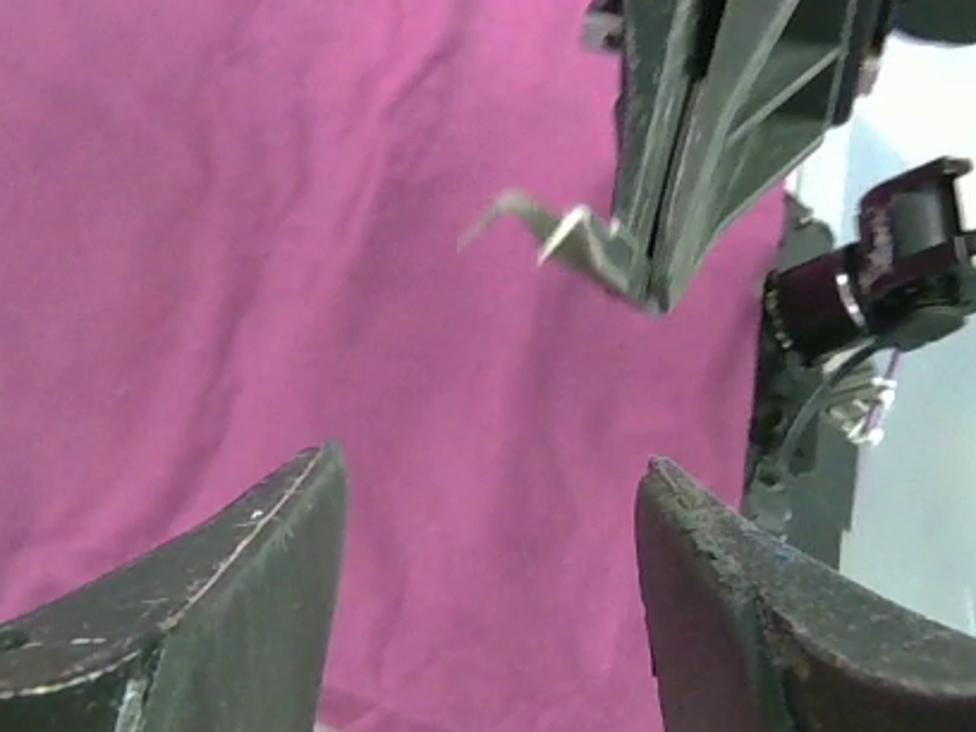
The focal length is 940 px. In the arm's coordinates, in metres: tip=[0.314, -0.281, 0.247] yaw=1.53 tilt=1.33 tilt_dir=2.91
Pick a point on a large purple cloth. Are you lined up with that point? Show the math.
Large purple cloth: at (149, 77)
Where the gripper would land, going straight down: (91, 619)
Error right in the picture ≈ -0.014 m (measured parallel to the ground, though from here the point appears right of the landing spot)
Error up in the picture ≈ 0.221 m
Picture right, in the arm's axes = (cos(yaw), sin(yaw)) = (cos(1.53), sin(1.53)) = (0.041, 0.999)
Picture up, in the arm's axes = (-sin(yaw), cos(yaw)) = (-0.999, 0.041)
Move = error right · picture right + error up · picture up = -0.014 · (0.041, 0.999) + 0.221 · (-0.999, 0.041) = (-0.221, -0.005) m
New position = tip + move = (0.314, -0.281) + (-0.221, -0.005) = (0.093, -0.286) m
Length of the move = √((-0.221)² + (-0.005)²) = 0.221 m
Lined up (within 0.02 m)? 0.221 ≥ 0.02, so no
